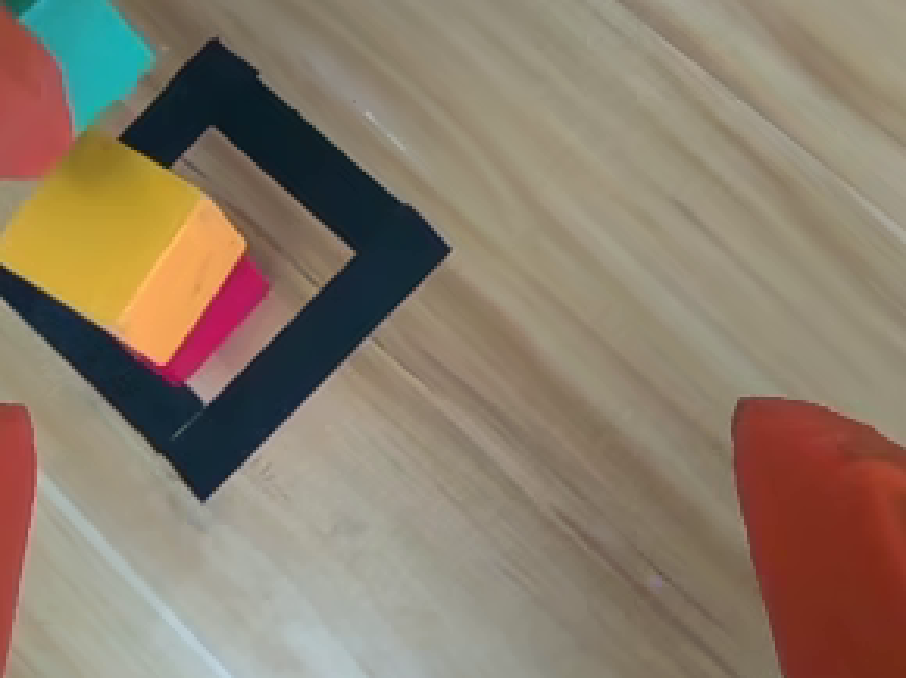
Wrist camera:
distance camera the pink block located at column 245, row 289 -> 0.347 metres
